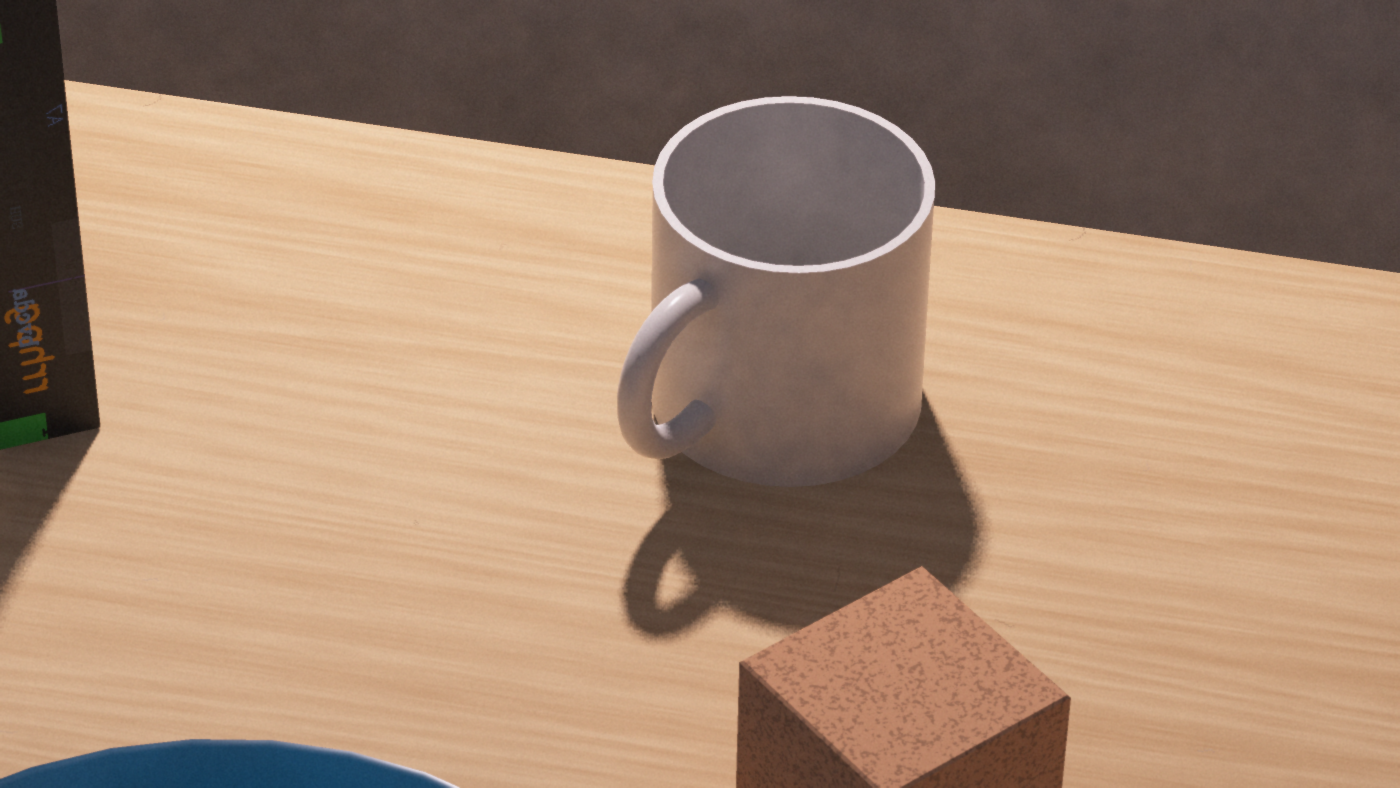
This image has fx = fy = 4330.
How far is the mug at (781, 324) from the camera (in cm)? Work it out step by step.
Actual span: about 11.6 cm
Edges: (755, 483), (818, 99)
Span in the image = sqrt((818 - 755)^2 + (483 - 99)^2) = 389 px
Distance from the camera = focal length * actual span / span in the image = 4330 * 11.6 / 389 = 129.1 cm
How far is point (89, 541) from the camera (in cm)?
126.3
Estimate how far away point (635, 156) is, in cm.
176.3
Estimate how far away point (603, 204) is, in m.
1.38
